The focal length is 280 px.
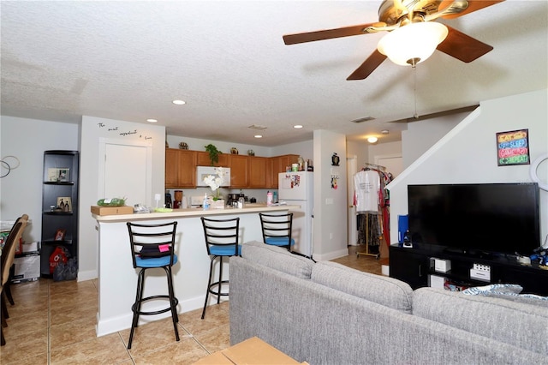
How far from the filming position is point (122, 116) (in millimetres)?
4230

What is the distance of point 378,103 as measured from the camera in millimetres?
3635

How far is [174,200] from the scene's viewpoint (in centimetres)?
562

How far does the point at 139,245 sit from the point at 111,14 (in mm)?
1828

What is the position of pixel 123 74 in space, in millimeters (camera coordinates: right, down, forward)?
(-1438, -1036, 2660)

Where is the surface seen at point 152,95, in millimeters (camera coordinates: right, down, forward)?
(-1416, -1015, 3248)

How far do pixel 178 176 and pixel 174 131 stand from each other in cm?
87

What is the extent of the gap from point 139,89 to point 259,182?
12.8ft

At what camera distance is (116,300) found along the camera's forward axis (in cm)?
262

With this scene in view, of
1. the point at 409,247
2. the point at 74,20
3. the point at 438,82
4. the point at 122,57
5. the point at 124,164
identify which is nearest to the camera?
the point at 74,20

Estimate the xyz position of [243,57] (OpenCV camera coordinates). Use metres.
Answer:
(-0.26, -1.06, 2.36)

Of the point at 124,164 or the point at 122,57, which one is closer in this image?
the point at 122,57

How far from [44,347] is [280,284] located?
87.3 inches

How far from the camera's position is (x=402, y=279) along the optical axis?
3518 mm

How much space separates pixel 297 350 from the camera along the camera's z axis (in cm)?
147

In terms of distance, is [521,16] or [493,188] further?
[493,188]

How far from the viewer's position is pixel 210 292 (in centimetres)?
304

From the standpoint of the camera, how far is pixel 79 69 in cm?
257

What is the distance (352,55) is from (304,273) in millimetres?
1839

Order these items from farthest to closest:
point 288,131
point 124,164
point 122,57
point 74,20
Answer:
point 288,131 > point 124,164 > point 122,57 > point 74,20

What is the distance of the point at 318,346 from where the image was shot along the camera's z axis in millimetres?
1364

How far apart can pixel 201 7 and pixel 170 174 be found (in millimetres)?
4050
